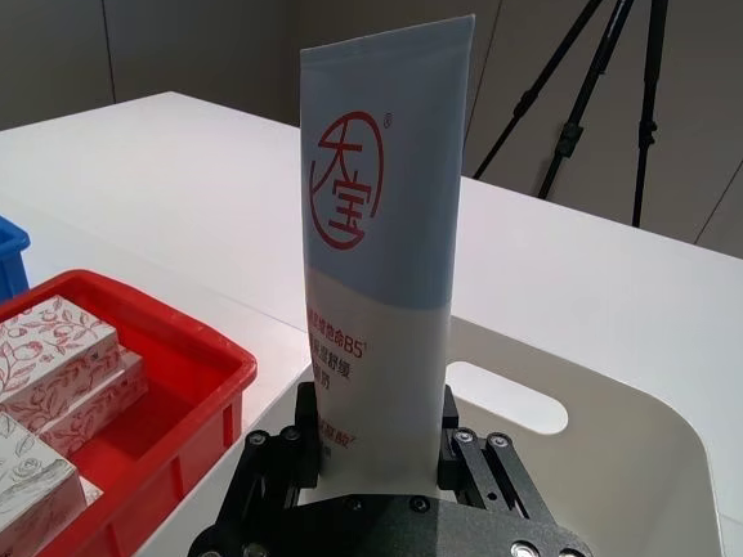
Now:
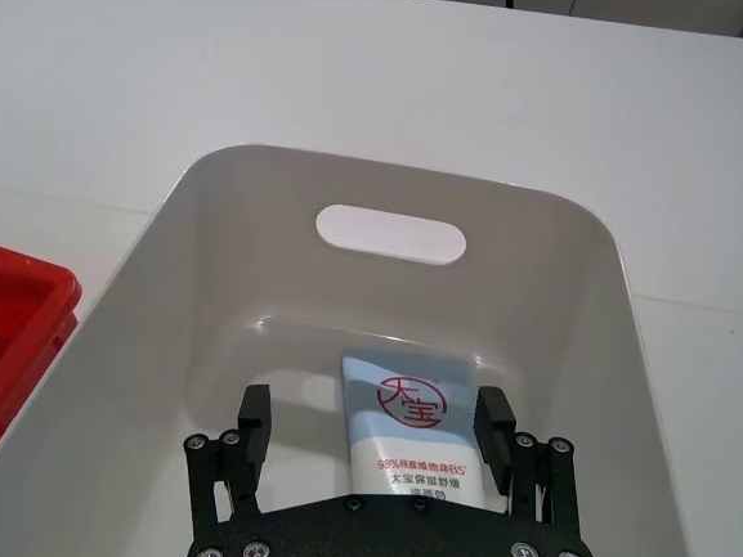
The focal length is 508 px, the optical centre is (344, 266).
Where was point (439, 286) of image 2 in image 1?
[538, 453]
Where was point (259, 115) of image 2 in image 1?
hidden
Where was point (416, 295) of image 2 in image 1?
hidden
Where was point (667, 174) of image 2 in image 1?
out of view
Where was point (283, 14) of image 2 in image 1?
hidden
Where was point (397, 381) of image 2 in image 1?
hidden
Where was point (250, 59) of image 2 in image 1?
hidden
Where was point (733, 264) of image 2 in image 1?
out of view
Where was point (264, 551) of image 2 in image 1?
on the gripper
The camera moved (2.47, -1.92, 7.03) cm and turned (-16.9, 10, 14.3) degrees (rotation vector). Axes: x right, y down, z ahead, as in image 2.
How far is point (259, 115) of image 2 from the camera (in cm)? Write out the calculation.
Same point in image 1: hidden, so can't triangulate
Estimated depth ≈ 47.3 cm
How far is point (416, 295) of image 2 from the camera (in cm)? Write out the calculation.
Same point in image 1: hidden, so can't triangulate
Estimated depth ≈ 30.0 cm
